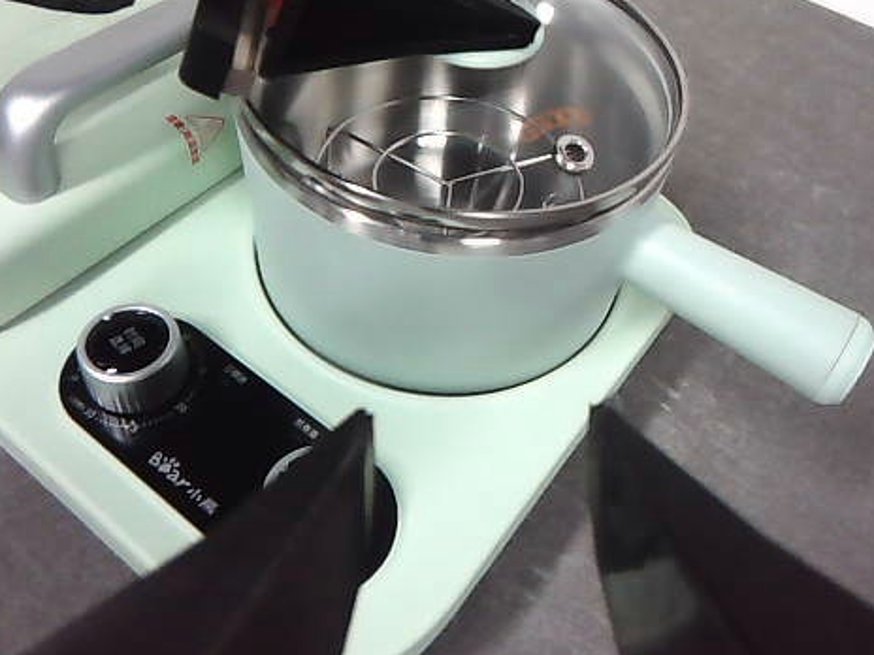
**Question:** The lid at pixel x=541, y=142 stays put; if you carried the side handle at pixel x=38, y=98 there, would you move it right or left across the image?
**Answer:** right

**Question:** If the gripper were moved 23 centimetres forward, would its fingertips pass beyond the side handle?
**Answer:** Yep

